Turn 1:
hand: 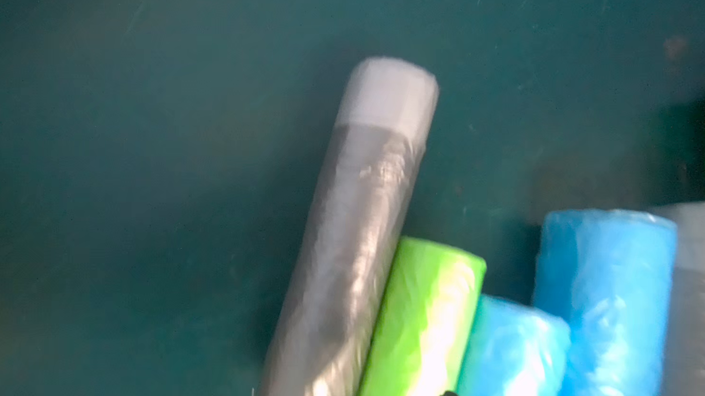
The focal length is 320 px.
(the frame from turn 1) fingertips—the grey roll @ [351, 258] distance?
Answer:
4.9 cm
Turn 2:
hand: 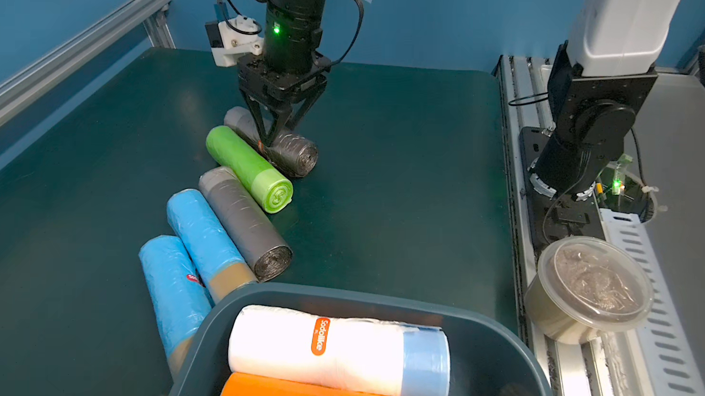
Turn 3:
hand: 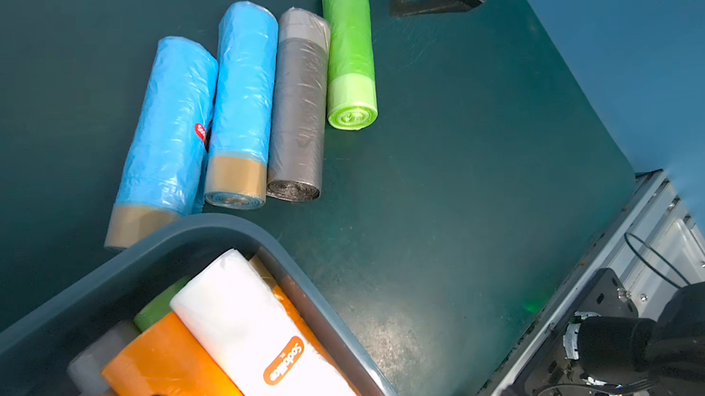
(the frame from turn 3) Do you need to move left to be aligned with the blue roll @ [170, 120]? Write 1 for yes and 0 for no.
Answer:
1
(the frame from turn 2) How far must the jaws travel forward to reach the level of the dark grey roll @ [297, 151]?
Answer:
32.7 cm
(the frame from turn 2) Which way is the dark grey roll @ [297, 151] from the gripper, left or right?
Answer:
left
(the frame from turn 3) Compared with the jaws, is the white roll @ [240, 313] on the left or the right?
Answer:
left
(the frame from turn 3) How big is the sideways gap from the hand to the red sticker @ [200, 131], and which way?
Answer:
9.3 cm to the left
